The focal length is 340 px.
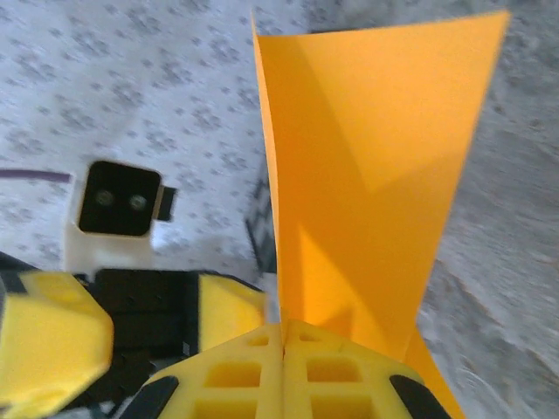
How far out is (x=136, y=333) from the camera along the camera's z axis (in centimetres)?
19.1

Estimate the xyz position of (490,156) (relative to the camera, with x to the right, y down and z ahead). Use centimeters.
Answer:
(15.1, -3.8, 24.4)

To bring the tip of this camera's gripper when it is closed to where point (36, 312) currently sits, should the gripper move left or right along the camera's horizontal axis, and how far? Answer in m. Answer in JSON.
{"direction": "left", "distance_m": 0.081}

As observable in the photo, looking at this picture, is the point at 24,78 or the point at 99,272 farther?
the point at 24,78

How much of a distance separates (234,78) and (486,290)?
494mm

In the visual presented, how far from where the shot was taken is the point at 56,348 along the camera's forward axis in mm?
108

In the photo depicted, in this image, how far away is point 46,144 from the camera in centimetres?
52.6

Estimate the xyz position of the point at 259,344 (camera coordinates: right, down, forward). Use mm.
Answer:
(-5, 31, 79)

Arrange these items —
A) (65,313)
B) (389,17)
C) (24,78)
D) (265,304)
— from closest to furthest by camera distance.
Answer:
(65,313)
(265,304)
(389,17)
(24,78)

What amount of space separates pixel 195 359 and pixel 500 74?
0.287 meters

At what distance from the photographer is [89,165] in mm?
178

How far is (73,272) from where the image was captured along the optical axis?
191 millimetres

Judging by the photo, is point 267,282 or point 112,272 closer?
point 112,272

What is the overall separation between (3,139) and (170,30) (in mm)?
302

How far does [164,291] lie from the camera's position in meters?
0.205

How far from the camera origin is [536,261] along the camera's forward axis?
0.201 meters

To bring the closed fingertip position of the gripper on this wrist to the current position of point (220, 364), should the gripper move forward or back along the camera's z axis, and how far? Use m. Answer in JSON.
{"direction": "back", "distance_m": 0.023}

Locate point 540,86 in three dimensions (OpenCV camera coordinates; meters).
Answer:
(0.169, -0.080, 0.220)

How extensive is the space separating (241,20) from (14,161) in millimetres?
418

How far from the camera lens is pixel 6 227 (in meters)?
0.543

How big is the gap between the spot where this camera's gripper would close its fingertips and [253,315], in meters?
0.072

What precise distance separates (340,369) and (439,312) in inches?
8.62

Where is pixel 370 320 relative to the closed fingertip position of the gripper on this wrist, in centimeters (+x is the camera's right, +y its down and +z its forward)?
(3.0, 0.3, 2.4)

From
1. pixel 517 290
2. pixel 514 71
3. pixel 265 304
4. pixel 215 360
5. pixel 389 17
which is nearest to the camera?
pixel 215 360

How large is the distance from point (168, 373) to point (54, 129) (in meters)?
0.585

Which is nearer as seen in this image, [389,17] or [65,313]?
[65,313]

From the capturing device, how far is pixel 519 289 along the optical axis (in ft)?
0.676
